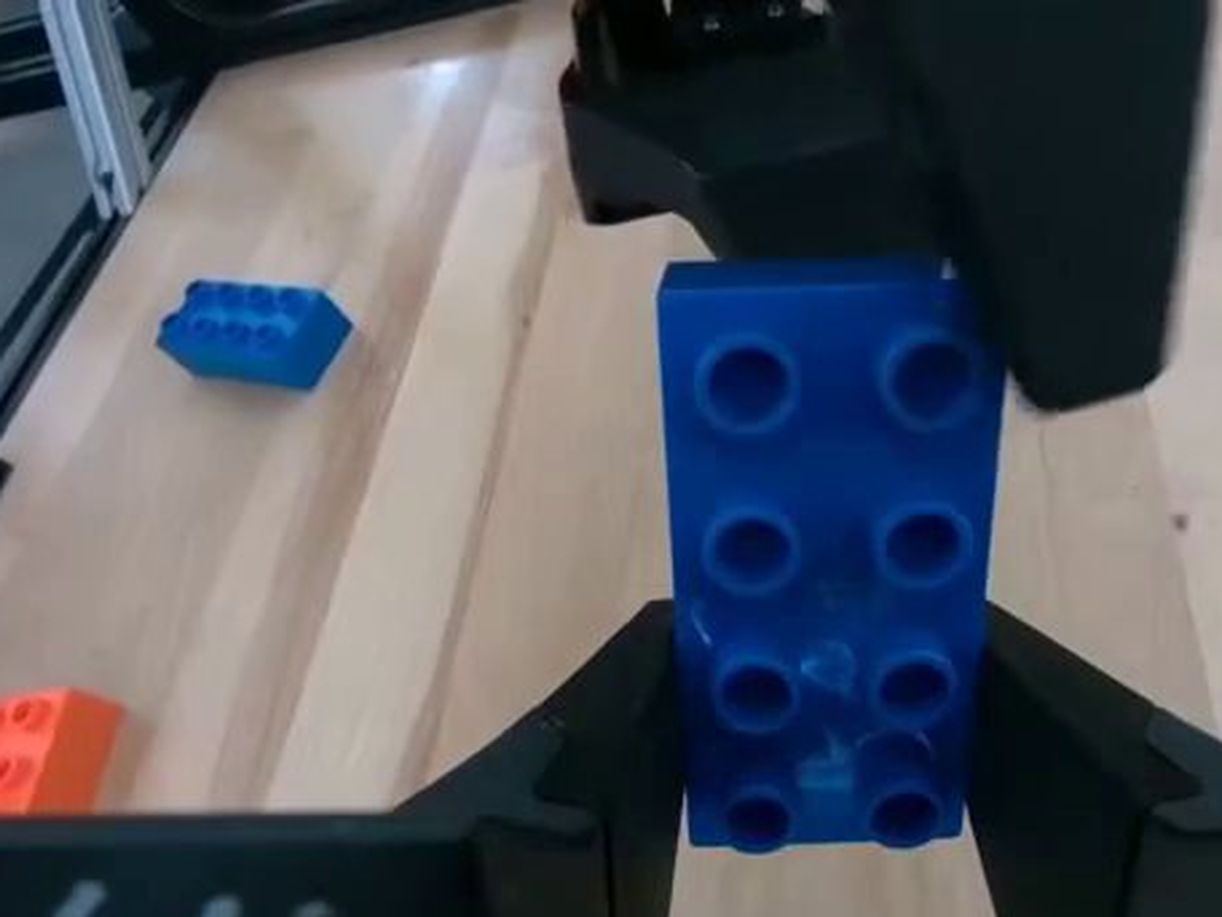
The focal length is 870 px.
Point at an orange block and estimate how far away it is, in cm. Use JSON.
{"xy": [28, 765], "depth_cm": 22.9}
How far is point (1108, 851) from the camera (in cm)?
6.3
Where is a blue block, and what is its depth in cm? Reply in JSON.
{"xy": [832, 376], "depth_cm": 7.8}
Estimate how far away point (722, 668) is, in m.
0.086
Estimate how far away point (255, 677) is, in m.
0.249
